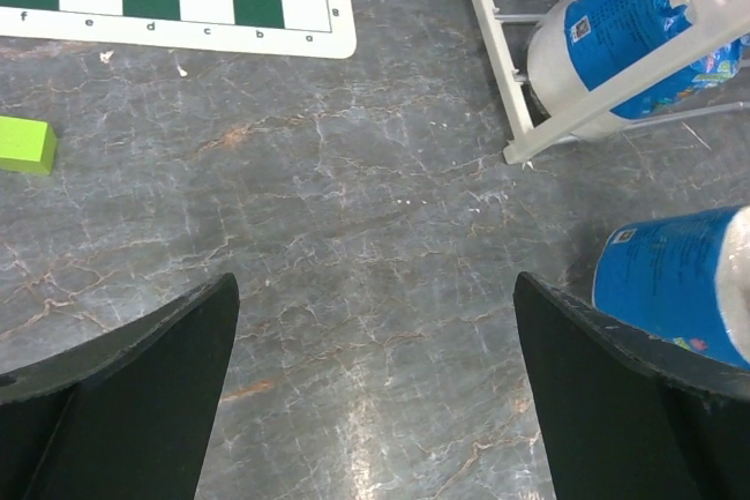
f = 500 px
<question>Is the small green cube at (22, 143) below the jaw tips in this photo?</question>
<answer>no</answer>
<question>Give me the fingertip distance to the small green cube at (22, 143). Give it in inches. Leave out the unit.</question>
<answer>9.6</answer>
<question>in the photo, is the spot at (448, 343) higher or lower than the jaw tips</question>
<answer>lower</answer>
